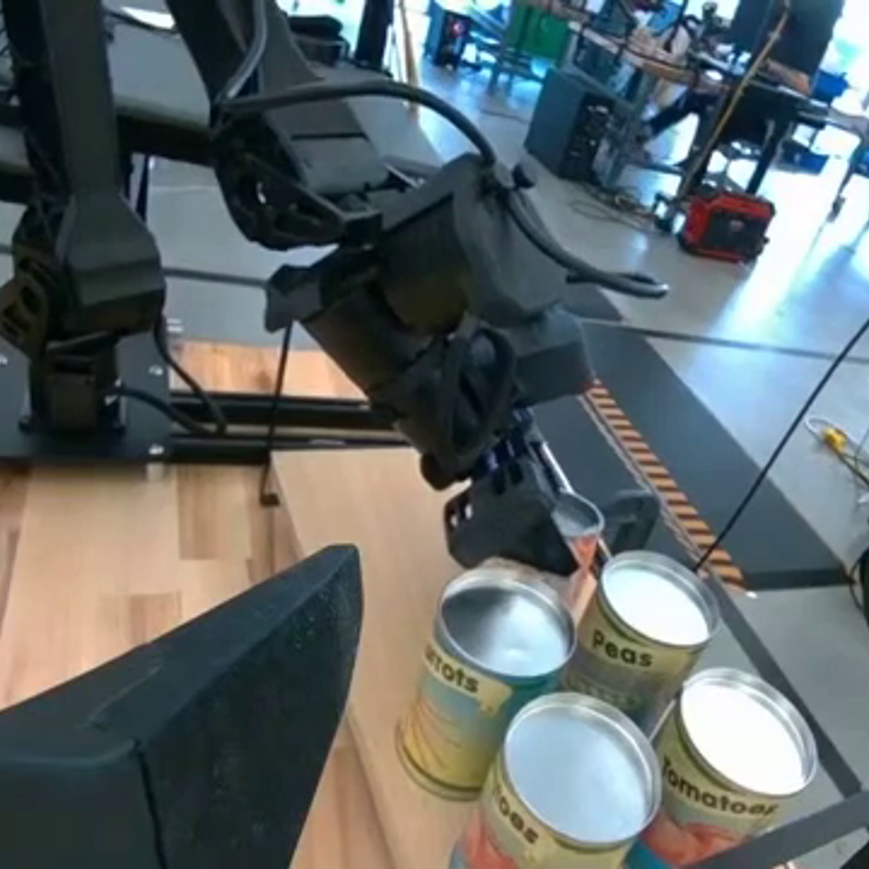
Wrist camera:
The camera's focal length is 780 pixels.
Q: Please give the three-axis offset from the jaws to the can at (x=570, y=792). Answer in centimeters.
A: I'd say 0.3 cm to the left, 18.3 cm down and 14.4 cm forward.
